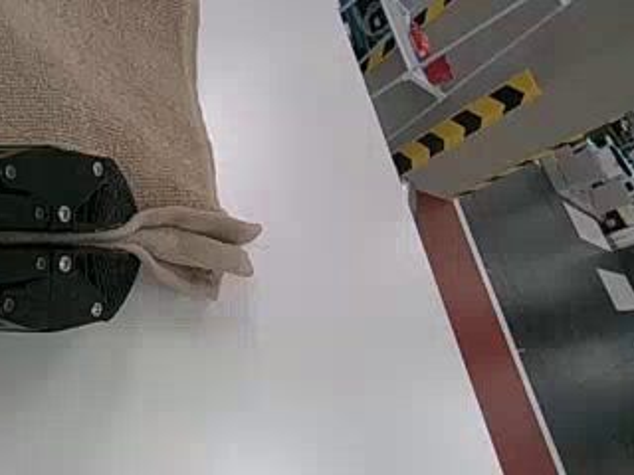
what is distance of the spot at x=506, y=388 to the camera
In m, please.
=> The spot at x=506, y=388 is at a depth of 2.49 meters.
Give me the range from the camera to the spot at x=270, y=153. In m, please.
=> The distance from the camera to the spot at x=270, y=153 is 0.31 meters.
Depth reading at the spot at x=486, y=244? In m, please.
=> Relative to the camera, the spot at x=486, y=244 sits at a depth of 3.19 meters.
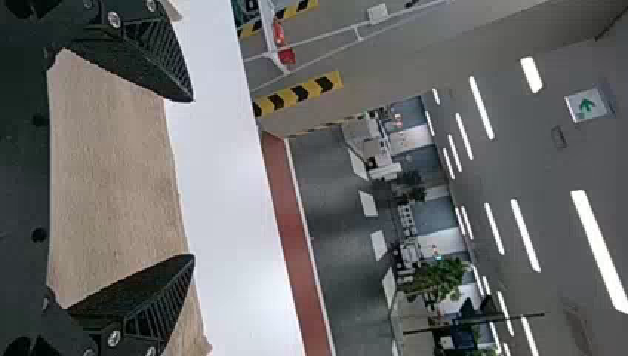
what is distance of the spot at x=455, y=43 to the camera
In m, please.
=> The spot at x=455, y=43 is at a depth of 2.09 meters.
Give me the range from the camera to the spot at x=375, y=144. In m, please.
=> The distance from the camera to the spot at x=375, y=144 is 8.91 meters.
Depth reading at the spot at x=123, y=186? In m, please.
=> Relative to the camera, the spot at x=123, y=186 sits at a depth of 0.30 meters.
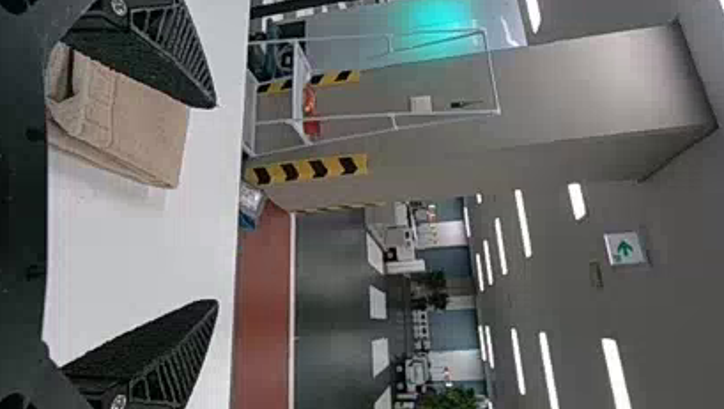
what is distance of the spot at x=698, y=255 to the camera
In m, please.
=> The spot at x=698, y=255 is at a depth of 2.25 meters.
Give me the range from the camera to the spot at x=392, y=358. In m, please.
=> The distance from the camera to the spot at x=392, y=358 is 8.54 meters.
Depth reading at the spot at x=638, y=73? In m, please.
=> Relative to the camera, the spot at x=638, y=73 sits at a depth of 2.15 meters.
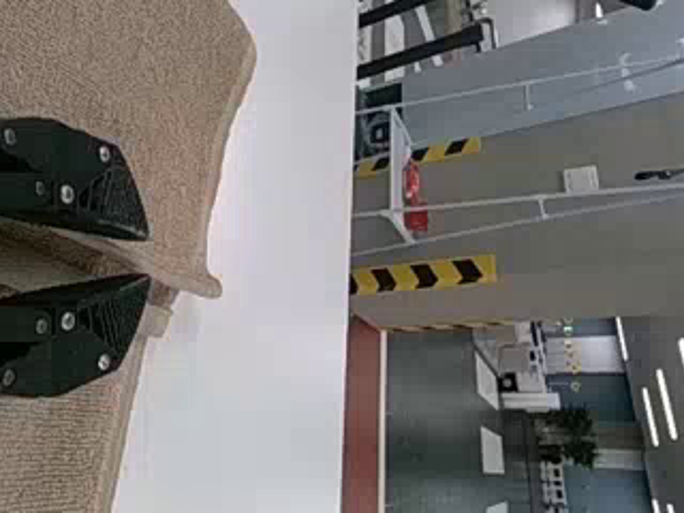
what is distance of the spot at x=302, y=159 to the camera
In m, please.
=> The spot at x=302, y=159 is at a depth of 0.43 meters.
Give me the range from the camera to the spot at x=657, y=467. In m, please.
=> The distance from the camera to the spot at x=657, y=467 is 10.70 meters.
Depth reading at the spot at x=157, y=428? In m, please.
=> Relative to the camera, the spot at x=157, y=428 sits at a depth of 0.23 meters.
